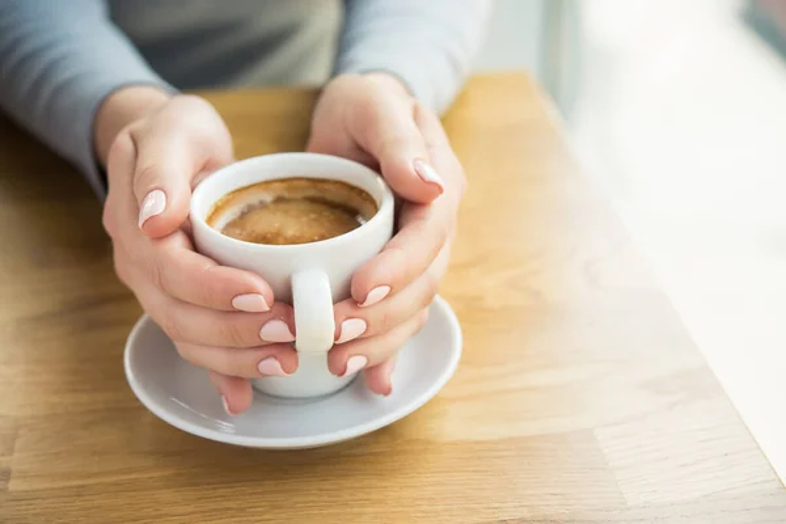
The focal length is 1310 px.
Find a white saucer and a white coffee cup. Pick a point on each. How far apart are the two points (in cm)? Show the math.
White saucer: at (282, 414), depth ≈ 58.1 cm
White coffee cup: at (298, 261), depth ≈ 54.4 cm
Gap in the image plane ≈ 6.9 cm
Depth gap = 58.1 - 54.4 = 3.7 cm
Straight-line distance = sqrt(gap in the image plane^2 + depth gap^2) = sqrt(6.9^2 + 3.7^2) = 7.8 cm
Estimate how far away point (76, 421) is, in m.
0.594
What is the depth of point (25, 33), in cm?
78.0
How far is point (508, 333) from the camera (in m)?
0.641
